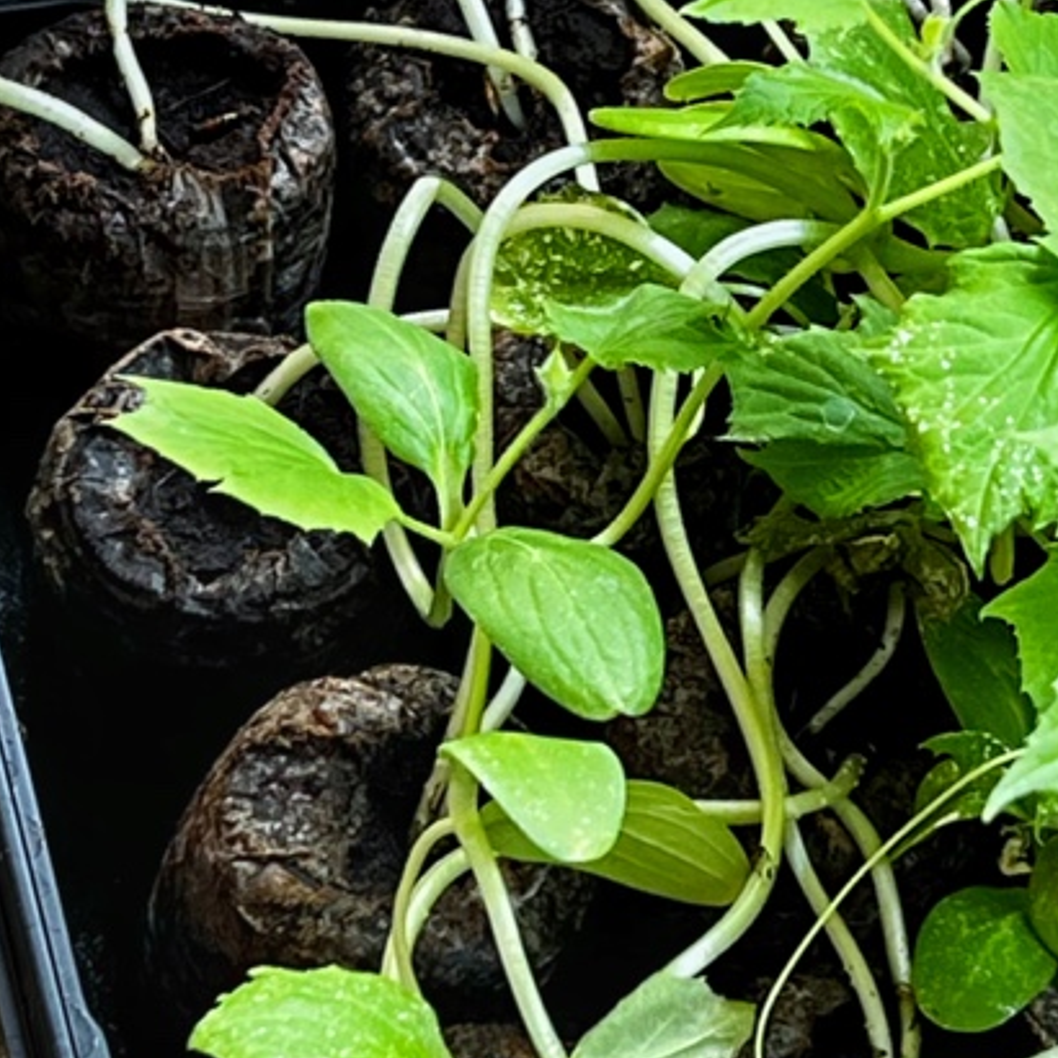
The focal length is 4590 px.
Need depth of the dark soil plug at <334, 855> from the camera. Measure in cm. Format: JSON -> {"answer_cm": 49.4}
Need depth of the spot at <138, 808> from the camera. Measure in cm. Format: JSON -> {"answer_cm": 53.0}
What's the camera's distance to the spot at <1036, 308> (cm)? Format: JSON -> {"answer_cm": 45.0}
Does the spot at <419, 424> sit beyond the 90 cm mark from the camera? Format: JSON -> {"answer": false}
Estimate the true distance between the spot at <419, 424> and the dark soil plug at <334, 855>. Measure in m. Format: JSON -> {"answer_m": 0.051}
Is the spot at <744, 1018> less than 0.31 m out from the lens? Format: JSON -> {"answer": false}
